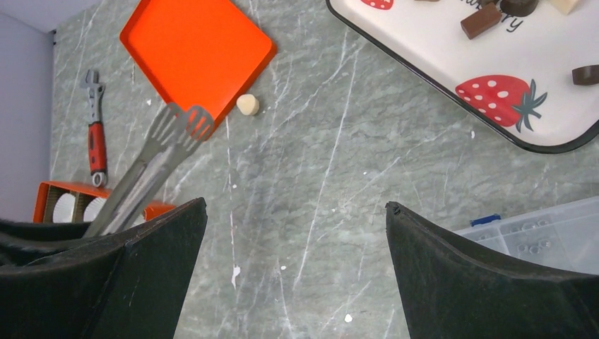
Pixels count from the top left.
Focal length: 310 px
1. Would a person facing the camera need to reach to their left to get the brown bar at x=485, y=18?
yes
2. Of the two upright gridlines in a rule-of-thirds overlay, which one, right or left, is closer to the brown bar at x=485, y=18?
right
